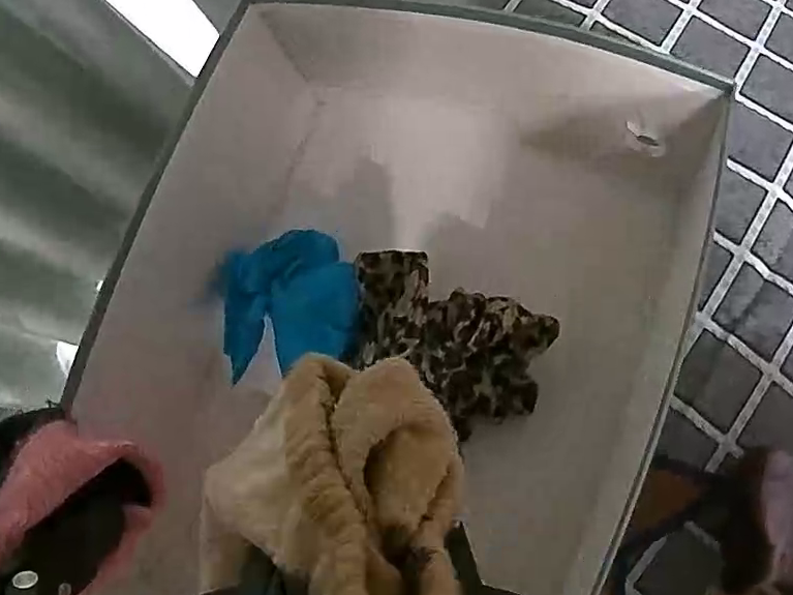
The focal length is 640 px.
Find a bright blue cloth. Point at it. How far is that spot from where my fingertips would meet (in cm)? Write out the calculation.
Where the fingertips would meet: pixel (365, 550), depth ≈ 12.9 cm
Bright blue cloth: pixel (298, 283), depth ≈ 26.1 cm
Forward = object depth - fingertip depth = 26.1 - 12.9 = 13.2 cm
Right of the fingertips ≈ -2.7 cm
Down from the fingertips ≈ -7.5 cm
Straight-line distance = sqrt(forward^2 + right^2 + down^2) = sqrt(13.2^2 + (-2.7)^2 + (-7.5)^2) = 15.4 cm
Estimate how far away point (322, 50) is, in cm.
25.9
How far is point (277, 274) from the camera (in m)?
0.268
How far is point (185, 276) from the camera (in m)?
0.267
